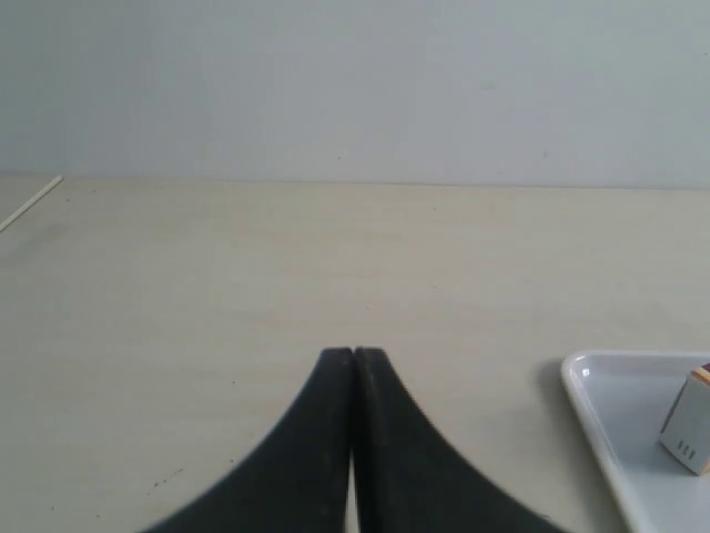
Checking: how far is pixel (x=581, y=78) from my camera right now?
about 61.3 centimeters
Checking: how far is pixel (x=559, y=233) from my camera right now?
about 58.4 centimeters
Checking: how far is pixel (x=639, y=157) from my camera right now?
about 66.4 centimeters
Checking: how far is pixel (x=535, y=318) from my camera right now?
about 45.6 centimeters
